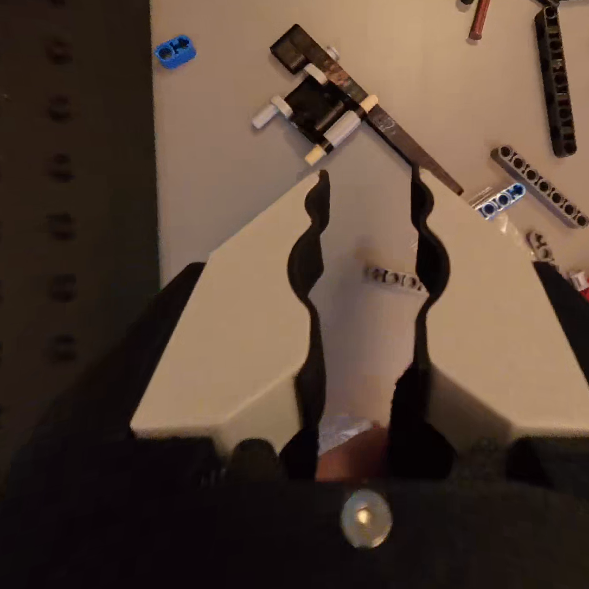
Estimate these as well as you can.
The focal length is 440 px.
the point at x=220, y=384 distance to camera ... 7cm.
depth at the point at x=57, y=366 ... 18cm.
the point at x=324, y=3 depth value ... 17cm.
depth to the point at x=564, y=24 ... 17cm.
the point at x=220, y=384 to the point at x=324, y=3 straight line ... 18cm.
the point at x=359, y=320 z-depth ... 19cm.
